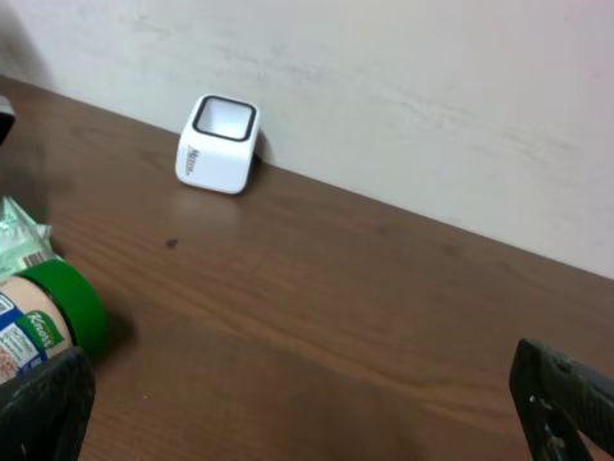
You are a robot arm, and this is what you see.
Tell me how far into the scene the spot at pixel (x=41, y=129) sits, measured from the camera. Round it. 54 cm
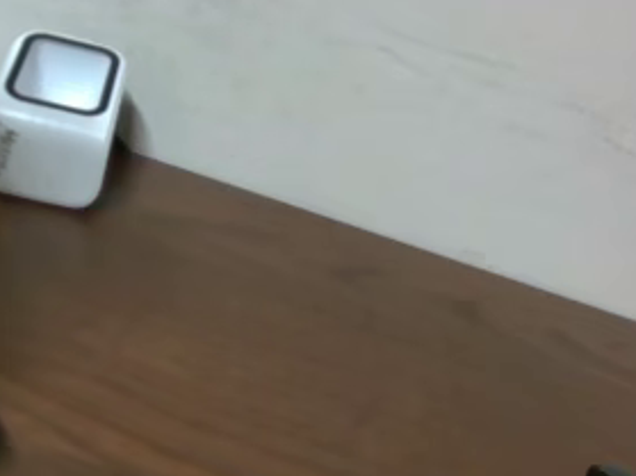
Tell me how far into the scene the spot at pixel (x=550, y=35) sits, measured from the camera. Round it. 55 cm
